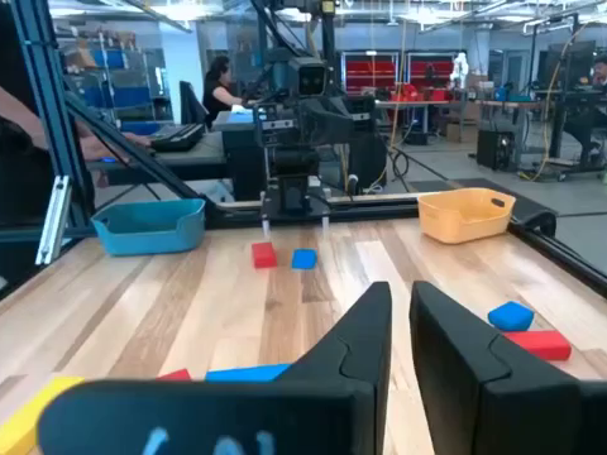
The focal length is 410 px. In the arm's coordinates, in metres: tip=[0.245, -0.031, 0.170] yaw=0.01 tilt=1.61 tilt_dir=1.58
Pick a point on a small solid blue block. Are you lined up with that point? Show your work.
Small solid blue block: pixel (511, 316)
Where the gripper would land, going straight down: below the picture
Gap right in the picture ~ 0.136 m
Gap up in the picture ~ 0.273 m
Picture right, in the arm's axes = (cos(yaw), sin(yaw)) = (cos(0.01), sin(0.01)) = (1.000, 0.010)
Picture up, in the arm's axes = (-sin(yaw), cos(yaw)) = (-0.010, 1.000)
Move = gap right * picture right + gap up * picture up = 0.136 * (1.000, 0.010) + 0.273 * (-0.010, 1.000) = (0.133, 0.274) m
New position = tip + move = (0.245, -0.031) + (0.133, 0.274) = (0.378, 0.243) m
Length of the move = sqrt(0.133**2 + 0.274**2) = 0.305 m
Lined up (within 0.02 m)? 0.305 >= 0.02, so no
